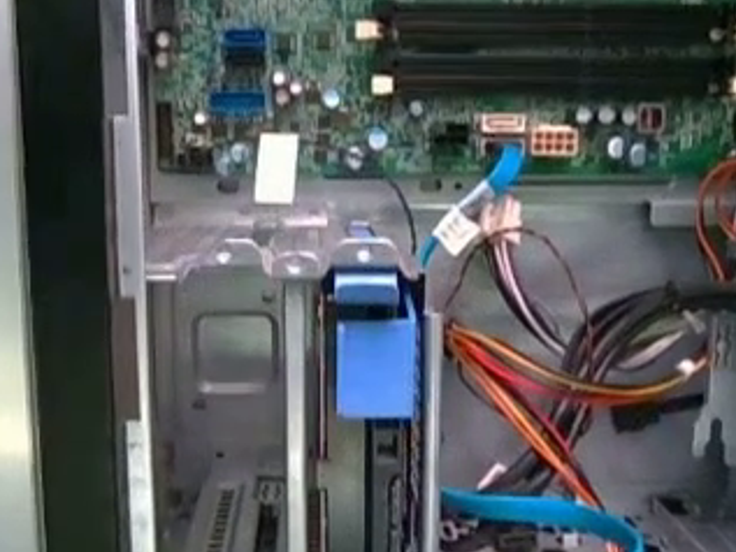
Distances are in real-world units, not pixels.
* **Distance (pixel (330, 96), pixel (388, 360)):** 15.2 cm
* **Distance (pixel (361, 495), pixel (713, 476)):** 23.0 cm
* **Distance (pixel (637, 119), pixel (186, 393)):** 22.0 cm
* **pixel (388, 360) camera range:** 24.3 cm
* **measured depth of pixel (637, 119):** 37.3 cm
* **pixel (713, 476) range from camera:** 41.8 cm
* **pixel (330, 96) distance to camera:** 36.1 cm
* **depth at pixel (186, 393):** 39.8 cm
